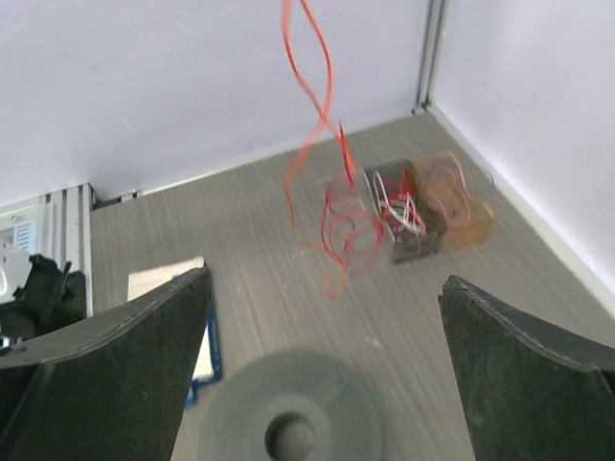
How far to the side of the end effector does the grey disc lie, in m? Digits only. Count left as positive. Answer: 0.035
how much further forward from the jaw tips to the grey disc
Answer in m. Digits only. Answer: 0.075
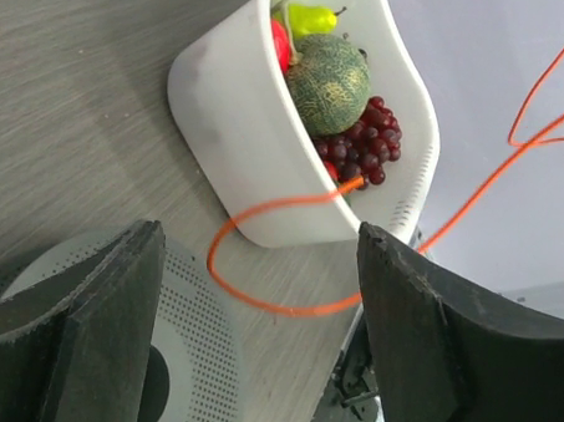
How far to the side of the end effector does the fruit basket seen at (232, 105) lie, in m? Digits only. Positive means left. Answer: 0.027
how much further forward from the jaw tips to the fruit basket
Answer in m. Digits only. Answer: 0.226
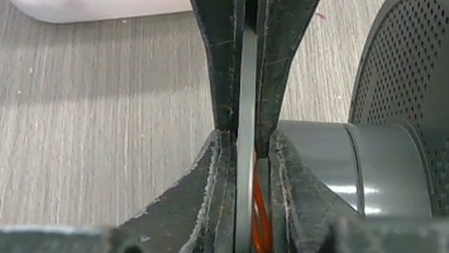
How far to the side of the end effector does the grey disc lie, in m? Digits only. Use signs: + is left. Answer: -0.060
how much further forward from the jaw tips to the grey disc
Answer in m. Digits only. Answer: 0.024
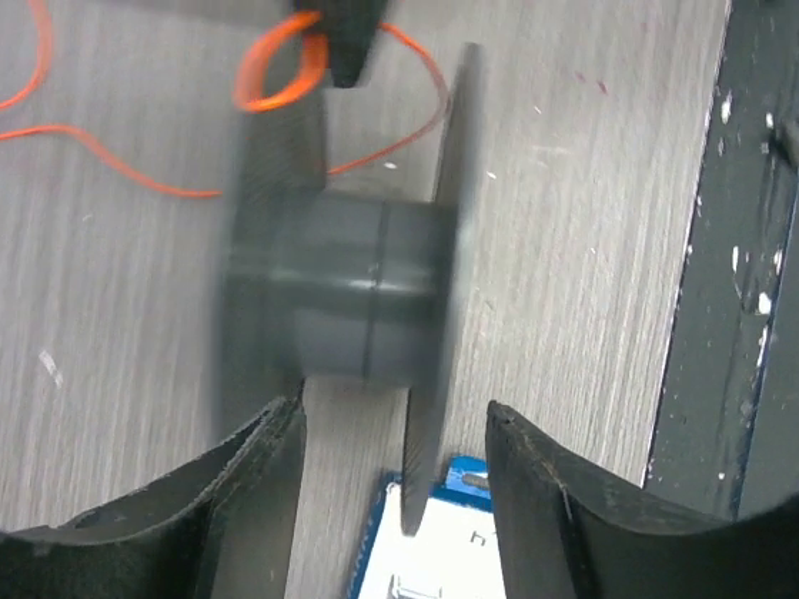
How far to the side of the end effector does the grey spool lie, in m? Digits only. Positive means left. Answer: 0.019
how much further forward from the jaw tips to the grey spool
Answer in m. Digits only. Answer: 0.072
